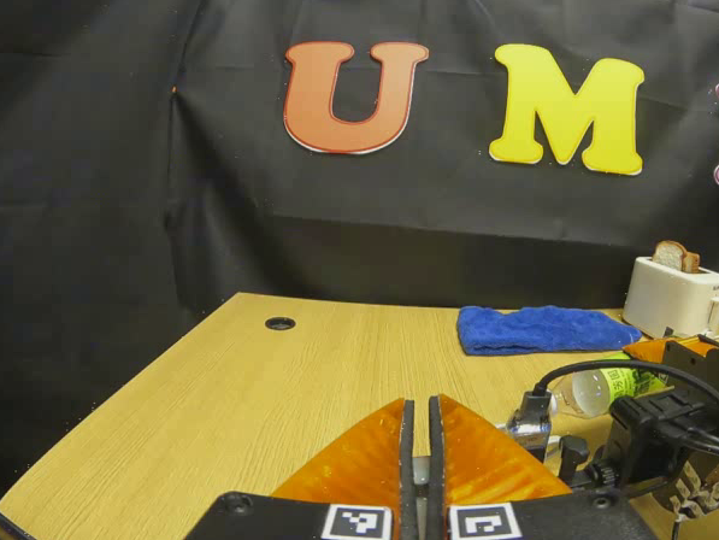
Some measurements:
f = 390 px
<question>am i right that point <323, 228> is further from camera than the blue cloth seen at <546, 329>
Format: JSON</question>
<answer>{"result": true}</answer>
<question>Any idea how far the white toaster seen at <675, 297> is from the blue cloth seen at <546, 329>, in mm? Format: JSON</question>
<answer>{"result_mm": 247}</answer>
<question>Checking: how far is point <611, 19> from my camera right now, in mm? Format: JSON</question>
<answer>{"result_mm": 540}</answer>
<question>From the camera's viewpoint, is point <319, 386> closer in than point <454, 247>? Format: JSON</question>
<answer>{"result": true}</answer>
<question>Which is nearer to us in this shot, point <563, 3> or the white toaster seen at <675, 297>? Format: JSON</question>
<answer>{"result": "white toaster seen at <675, 297>"}</answer>
